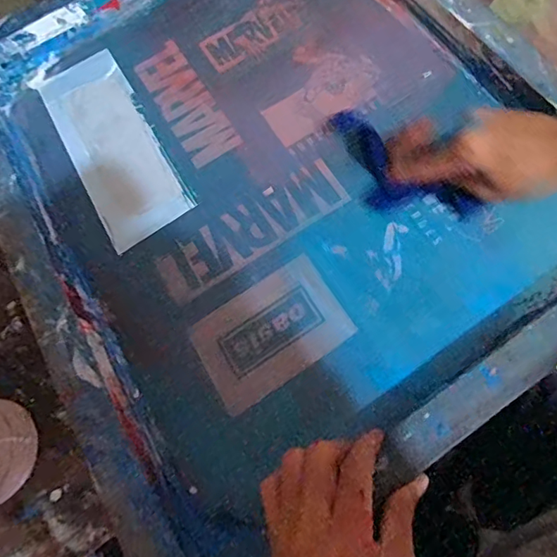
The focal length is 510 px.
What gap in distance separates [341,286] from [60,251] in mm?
238

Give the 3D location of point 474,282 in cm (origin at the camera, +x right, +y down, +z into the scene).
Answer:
(15.7, 0.2, 39.1)

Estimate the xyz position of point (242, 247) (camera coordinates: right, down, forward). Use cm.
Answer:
(-2.8, -2.8, 43.6)

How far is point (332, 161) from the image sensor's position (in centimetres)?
44.6

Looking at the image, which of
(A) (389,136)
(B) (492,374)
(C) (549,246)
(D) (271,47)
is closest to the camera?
(B) (492,374)

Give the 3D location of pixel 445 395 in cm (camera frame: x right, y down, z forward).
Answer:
(11.1, 7.5, 33.5)

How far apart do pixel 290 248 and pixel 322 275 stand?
0.123ft

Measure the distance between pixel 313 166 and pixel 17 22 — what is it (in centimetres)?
32.8

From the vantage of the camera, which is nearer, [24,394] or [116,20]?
[24,394]

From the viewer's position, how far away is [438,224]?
41.0 centimetres

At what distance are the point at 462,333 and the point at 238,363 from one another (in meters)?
0.171

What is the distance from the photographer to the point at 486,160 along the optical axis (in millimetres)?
342

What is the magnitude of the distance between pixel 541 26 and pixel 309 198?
31.5 cm

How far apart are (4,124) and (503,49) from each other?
46.4 centimetres

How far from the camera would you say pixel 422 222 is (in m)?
0.412

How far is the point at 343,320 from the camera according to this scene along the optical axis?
15.74 inches

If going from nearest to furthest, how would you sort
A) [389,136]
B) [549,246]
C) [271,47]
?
[549,246], [389,136], [271,47]

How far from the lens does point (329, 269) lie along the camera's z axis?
0.414 metres

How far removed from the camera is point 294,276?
1.373 ft

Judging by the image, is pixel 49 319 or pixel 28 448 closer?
pixel 49 319

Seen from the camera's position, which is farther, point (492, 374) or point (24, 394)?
point (24, 394)

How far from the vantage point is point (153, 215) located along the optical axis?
1.514 ft

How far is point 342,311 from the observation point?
402mm
